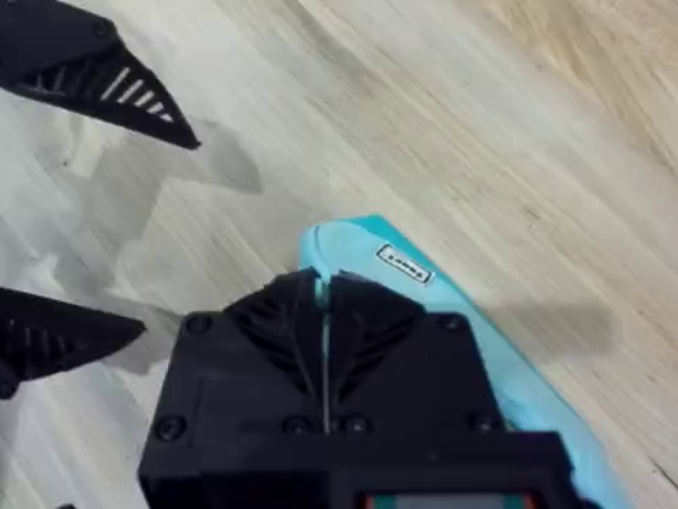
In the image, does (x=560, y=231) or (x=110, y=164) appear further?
(x=110, y=164)

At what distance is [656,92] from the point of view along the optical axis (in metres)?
0.345

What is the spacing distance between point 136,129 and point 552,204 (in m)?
0.257

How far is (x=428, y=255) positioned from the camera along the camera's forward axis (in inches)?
13.58

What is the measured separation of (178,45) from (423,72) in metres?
0.186

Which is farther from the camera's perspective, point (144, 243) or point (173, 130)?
point (144, 243)

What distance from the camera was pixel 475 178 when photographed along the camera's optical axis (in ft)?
1.146

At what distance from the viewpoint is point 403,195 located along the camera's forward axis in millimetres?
352

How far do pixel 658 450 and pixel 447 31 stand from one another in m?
0.301

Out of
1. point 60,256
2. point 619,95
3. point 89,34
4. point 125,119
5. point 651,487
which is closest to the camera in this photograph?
point 89,34

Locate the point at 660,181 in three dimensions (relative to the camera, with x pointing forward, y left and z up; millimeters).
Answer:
(337, -205, 47)

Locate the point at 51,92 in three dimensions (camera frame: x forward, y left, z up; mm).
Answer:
(220, 126, 71)

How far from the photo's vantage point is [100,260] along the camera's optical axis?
14.51 inches

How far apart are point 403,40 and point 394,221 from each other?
133 millimetres

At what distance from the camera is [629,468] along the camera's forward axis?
31.3 centimetres

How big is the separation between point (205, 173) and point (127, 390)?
0.162m

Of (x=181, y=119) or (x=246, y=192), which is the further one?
(x=246, y=192)

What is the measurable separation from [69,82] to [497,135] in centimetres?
26.0

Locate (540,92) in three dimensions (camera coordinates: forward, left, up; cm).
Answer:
(35.3, -13.6, 11.0)

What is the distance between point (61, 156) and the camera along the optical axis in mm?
384

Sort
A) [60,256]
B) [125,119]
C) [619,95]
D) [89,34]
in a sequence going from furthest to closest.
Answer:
1. [60,256]
2. [619,95]
3. [125,119]
4. [89,34]

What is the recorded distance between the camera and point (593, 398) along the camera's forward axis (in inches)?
12.64

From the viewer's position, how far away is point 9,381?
22.8 centimetres
